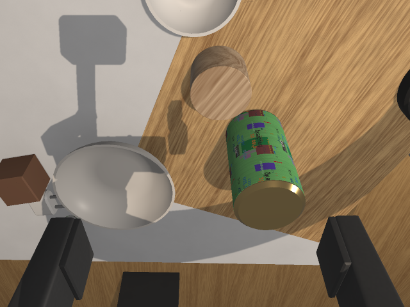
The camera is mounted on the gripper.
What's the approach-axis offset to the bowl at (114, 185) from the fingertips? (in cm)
Around 25.9cm to go.
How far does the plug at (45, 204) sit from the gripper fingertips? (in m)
The gap is 0.413m.
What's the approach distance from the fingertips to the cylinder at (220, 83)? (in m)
Roughly 0.223m.
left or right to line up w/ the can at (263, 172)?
The can at (263, 172)? right.
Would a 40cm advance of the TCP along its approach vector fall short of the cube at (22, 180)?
No.
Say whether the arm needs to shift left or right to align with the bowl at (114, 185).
Easy: left.
